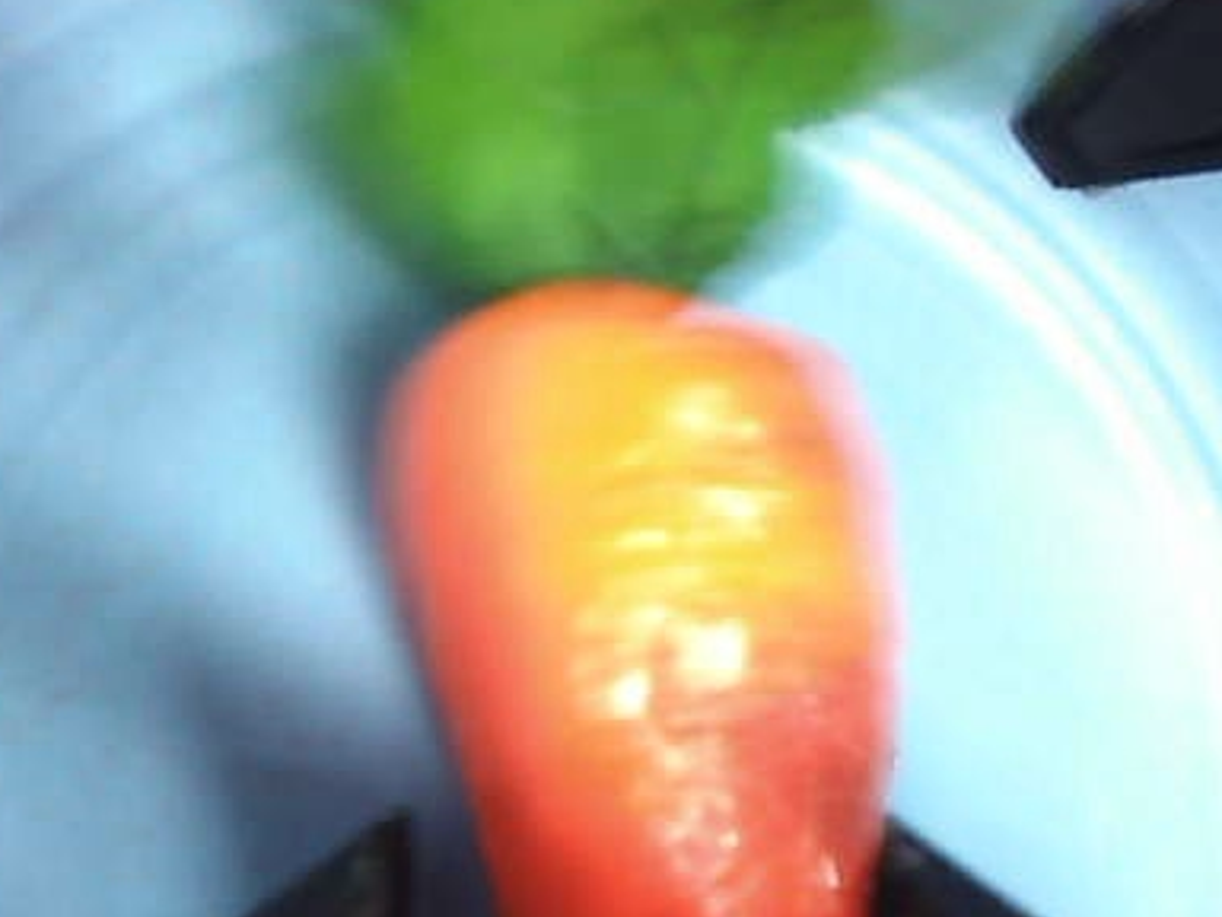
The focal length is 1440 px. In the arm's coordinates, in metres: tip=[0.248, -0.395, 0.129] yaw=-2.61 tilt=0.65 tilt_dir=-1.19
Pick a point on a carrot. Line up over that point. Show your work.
Carrot: at (663, 762)
Where the gripper would land: (637, 860)
Offset right in the picture ≈ 0.000 m
Offset up in the picture ≈ 0.007 m
Picture right, in the arm's axes = (cos(yaw), sin(yaw)) = (cos(-2.61), sin(-2.61)) = (-0.862, -0.507)
Picture up, in the arm's axes = (-sin(yaw), cos(yaw)) = (0.507, -0.862)
Move = offset right × picture right + offset up × picture up = 0.000 × (-0.862, -0.507) + 0.007 × (0.507, -0.862) = (0.004, -0.006) m
New position = tip + move = (0.248, -0.395) + (0.004, -0.006) = (0.252, -0.401) m
Distance to move = √(0.004² + (-0.006)²) = 0.007 m
Lined up already (within 0.02 m)? 0.007 < 0.02, so yes
